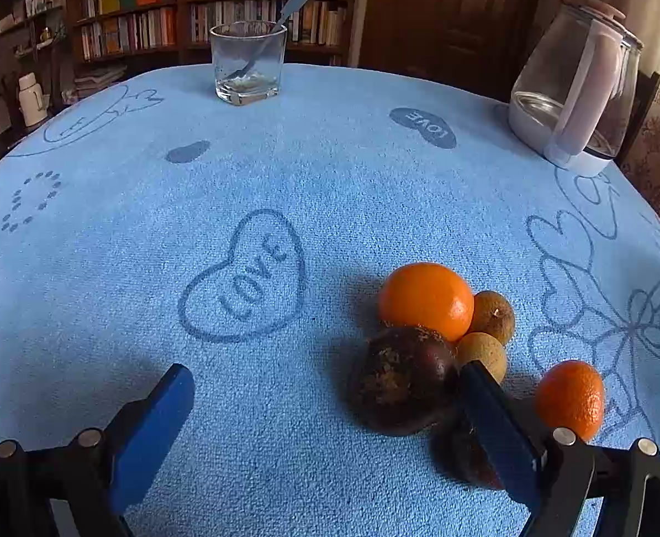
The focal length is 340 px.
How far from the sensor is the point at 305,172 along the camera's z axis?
22.1cm

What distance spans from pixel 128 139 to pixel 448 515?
323mm

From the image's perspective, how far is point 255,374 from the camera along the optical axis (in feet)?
0.43

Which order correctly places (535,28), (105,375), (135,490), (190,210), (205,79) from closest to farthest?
(135,490) < (105,375) < (190,210) < (205,79) < (535,28)

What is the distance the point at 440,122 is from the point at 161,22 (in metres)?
1.73

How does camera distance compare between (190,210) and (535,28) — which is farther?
(535,28)

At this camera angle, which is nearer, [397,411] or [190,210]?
[397,411]

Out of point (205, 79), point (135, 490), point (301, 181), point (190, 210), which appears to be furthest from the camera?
point (205, 79)

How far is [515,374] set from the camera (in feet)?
0.47

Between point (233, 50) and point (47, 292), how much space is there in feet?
0.83

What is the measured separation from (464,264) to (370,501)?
0.13 m

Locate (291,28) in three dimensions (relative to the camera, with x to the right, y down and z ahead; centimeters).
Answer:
(-17.2, -109.2, 126.3)

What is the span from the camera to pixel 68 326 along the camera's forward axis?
0.13 m

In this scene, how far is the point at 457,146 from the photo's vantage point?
0.28m

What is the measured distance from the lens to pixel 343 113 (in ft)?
0.96

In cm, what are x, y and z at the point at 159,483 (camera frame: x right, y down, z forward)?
(-6.3, 8.0, 9.6)

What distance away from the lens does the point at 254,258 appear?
169mm

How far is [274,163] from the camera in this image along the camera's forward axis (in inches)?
8.77

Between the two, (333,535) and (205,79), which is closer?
(333,535)

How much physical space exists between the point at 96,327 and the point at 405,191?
0.20 metres

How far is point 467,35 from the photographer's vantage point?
4.247ft

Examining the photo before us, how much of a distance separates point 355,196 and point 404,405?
0.446 ft

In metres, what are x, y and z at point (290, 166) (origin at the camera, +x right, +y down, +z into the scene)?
(-0.026, -0.069, 0.223)
